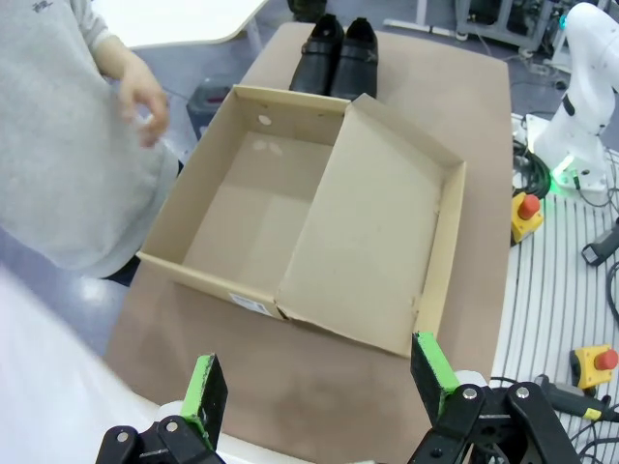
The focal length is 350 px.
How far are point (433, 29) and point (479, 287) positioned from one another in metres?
2.306

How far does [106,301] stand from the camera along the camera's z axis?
148.9 centimetres

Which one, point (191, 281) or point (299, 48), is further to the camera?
point (299, 48)

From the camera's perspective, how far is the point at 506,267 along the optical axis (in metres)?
0.501

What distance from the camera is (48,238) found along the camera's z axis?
47.4 centimetres

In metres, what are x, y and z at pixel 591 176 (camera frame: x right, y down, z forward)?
(0.588, -0.158, 0.575)

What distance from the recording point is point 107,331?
4.697 ft

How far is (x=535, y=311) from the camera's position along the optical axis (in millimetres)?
551

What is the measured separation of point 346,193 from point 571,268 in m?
0.514

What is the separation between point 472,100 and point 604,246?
15.92 inches

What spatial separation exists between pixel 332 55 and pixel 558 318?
66.8cm

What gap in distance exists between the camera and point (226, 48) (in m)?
2.093

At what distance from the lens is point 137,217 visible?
622 mm

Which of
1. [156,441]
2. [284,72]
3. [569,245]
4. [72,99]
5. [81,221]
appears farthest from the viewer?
[284,72]

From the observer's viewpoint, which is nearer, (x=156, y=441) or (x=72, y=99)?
(x=156, y=441)

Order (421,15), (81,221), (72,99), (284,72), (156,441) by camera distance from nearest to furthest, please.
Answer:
1. (156,441)
2. (72,99)
3. (81,221)
4. (284,72)
5. (421,15)

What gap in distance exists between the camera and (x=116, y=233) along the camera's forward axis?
58.5 centimetres

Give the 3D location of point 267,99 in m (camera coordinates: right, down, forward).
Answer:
(-0.081, -0.247, 0.532)

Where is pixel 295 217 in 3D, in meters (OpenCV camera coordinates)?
(-0.034, -0.052, 0.561)

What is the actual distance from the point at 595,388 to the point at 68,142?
95.1cm

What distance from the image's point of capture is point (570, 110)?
0.493 metres

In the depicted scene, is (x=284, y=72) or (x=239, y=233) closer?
(x=239, y=233)

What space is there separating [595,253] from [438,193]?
0.392m
